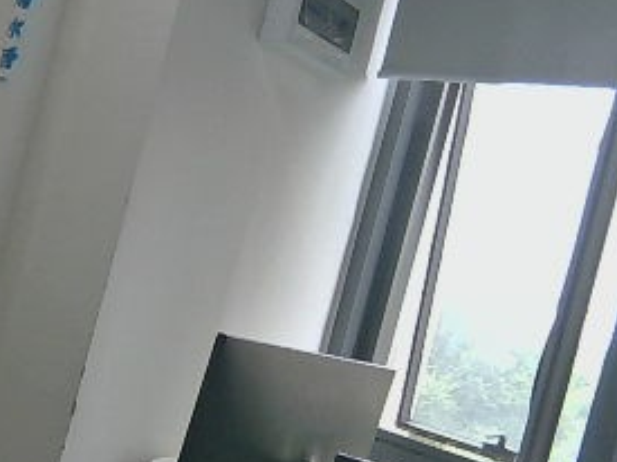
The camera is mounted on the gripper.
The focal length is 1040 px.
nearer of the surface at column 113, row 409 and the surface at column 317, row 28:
The surface at column 113, row 409.
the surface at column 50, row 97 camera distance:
2.61 metres.
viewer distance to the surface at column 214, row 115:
2.61 metres.
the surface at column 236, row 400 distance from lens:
1.14 metres.
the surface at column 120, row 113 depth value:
2.48 metres.
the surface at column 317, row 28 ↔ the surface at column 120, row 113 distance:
0.64 metres.
